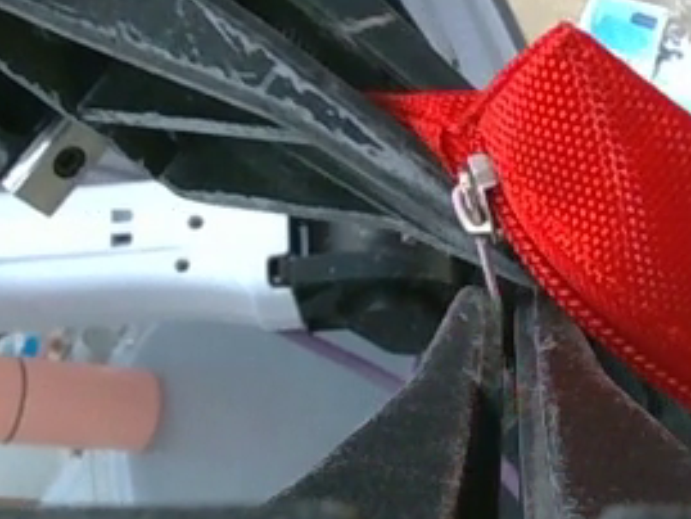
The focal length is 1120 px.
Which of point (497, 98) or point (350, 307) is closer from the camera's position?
point (497, 98)

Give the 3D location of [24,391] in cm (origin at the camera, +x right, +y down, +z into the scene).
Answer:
(-22.3, 9.2, 84.5)

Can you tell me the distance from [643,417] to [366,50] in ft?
0.225

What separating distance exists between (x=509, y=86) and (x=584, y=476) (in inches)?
2.53

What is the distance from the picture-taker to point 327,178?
17.8 cm

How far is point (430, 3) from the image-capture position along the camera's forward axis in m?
0.685

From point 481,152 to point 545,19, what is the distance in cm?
48.0

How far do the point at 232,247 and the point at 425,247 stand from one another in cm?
7.6

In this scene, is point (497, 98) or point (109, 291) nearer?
point (497, 98)

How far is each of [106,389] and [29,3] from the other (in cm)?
76.8

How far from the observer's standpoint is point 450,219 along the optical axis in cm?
14.6

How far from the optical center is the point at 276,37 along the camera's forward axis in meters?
0.144

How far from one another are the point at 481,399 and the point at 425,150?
0.163 ft

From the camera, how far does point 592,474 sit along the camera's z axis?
3.25 inches

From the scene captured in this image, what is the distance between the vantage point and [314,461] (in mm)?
705

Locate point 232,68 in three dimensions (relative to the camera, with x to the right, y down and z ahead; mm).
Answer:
(-14, -24, 144)

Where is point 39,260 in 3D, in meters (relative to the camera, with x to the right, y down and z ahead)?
(-0.115, 0.000, 0.456)

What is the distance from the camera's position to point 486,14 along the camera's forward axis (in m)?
0.632

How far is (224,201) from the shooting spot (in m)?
0.191

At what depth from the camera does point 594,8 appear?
1.729 ft
